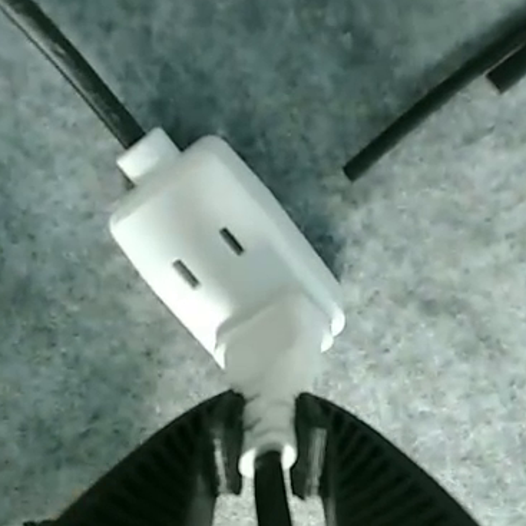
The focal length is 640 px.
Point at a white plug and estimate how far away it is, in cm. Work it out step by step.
Position in the image: (207, 235)
Endpoints: (180, 319), (311, 248)
Size in pixels = √((311 - 180)² + (319 - 248)²) = 149 px
Actual size ≈ 3.0 cm
Distance = focal length × actual size / size in pixels = 640 × 3.0 / 149 = 12.9 cm
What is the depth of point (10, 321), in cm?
14.1
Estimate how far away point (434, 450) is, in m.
0.15
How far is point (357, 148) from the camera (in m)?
0.12
